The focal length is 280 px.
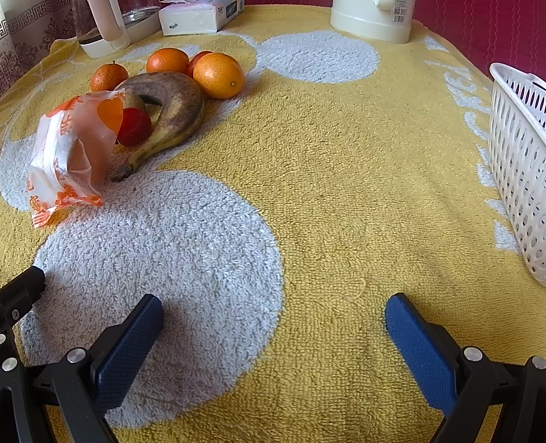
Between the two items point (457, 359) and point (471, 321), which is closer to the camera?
point (457, 359)

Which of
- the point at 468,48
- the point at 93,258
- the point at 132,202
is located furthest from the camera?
the point at 468,48

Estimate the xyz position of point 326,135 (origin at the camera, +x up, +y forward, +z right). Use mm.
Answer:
(57, 173, 35)

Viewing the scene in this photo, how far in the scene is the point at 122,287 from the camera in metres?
0.116

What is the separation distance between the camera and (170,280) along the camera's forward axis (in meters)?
0.118

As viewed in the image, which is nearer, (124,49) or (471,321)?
(471,321)

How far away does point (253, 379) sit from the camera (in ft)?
0.307

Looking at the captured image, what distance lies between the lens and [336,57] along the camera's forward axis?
0.242 m

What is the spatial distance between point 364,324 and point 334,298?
0.017m

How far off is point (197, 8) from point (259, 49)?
139 mm

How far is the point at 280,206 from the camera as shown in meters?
0.140

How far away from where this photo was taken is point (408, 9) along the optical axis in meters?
0.263

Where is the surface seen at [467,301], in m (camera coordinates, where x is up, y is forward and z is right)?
(-0.039, 0.106, 0.095)

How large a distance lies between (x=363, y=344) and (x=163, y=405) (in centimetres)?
8.4

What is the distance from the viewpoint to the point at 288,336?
0.340 feet

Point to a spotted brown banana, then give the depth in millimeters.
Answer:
(176, 111), 162 millimeters

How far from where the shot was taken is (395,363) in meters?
0.094

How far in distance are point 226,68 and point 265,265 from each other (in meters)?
0.149
